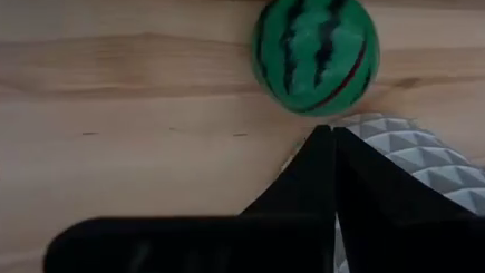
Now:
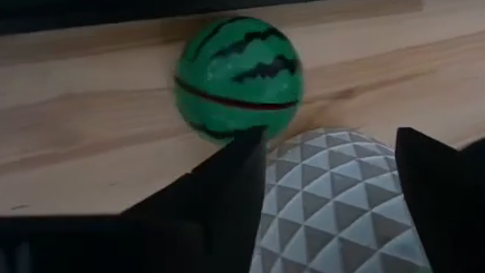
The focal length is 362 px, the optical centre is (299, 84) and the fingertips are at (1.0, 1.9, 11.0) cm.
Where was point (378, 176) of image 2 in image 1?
[441, 167]
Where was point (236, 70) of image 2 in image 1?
[314, 39]
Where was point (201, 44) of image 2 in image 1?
[283, 6]
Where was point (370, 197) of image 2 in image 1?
[434, 184]
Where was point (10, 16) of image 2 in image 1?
out of view
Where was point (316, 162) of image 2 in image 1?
[376, 142]
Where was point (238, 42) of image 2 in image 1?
[320, 11]
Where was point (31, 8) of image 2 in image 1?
out of view
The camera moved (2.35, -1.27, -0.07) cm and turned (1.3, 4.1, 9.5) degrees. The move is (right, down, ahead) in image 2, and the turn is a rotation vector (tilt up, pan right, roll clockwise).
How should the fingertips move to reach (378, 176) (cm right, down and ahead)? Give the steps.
In image 1: (441, 167)
Lens distortion: small
Corrected for the turn = (441, 167) rotated by (-1.3, -4.1, -9.5) degrees = (425, 151)
Shift in x = 425 - 378 = 47 px
Pixels from centre = 425 - 299 = 126 px
Depth = (focal length · move right - pixels from centre · move ahead) / shift = (362 · 2.35 - 126 · (-0.07)) / 47 = (850.7 - (-8.82)) / 47 = 859.52 / 47 = 18.3 cm
Right of the camera = (x - centre x) · depth / focal length = (378 - 299) · 18.3 / 362 = 4.0 cm
Down from the camera = (y - centre y) · depth / focal length = (176 - 84) · 18.3 / 362 = 4.7 cm
Offset = (right, down, depth) - fingertips = (4.0, 4.7, 18.3) - (1.0, 1.9, 11.0) = (3.0, 2.8, 7.3) cm
Is that point where the fingertips would close? no
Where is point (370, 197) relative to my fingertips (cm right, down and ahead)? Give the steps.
In image 1: (434, 184)
Lens distortion: small
Corrected for the turn = (434, 184) rotated by (-1.3, -4.1, -9.5) degrees = (421, 169)
Shift in x = 421 - 370 = 51 px
Pixels from centre = 421 - 299 = 122 px
Depth = (focal length · move right - pixels from centre · move ahead) / shift = (362 · 2.35 - 122 · (-0.07)) / 51 = (850.7 - (-8.54)) / 51 = 859.24 / 51 = 16.8 cm
Right of the camera = (x - centre x) · depth / focal length = (370 - 299) · 16.8 / 362 = 3.3 cm
Down from the camera = (y - centre y) · depth / focal length = (197 - 84) · 16.8 / 362 = 5.2 cm
Offset = (right, down, depth) - fingertips = (3.3, 5.2, 16.8) - (1.0, 1.9, 11.0) = (2.3, 3.3, 5.8) cm
Is that point where the fingertips would close? no
